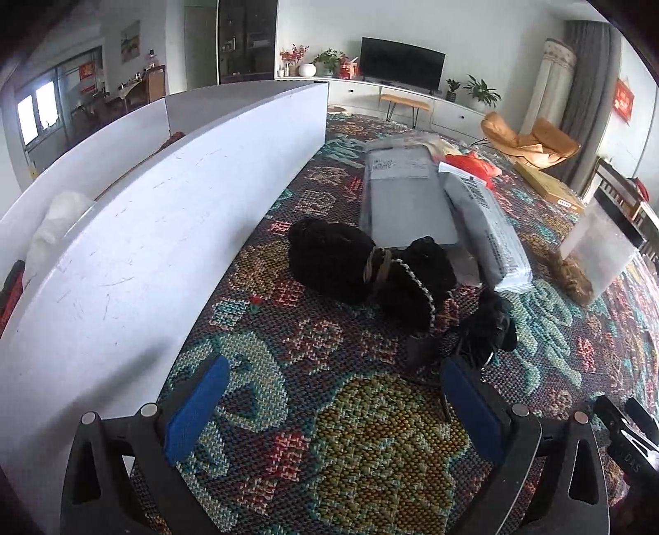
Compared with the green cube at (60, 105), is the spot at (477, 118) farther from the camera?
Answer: not in the image
Where in the image can you see a white board?
Answer: (165, 214)
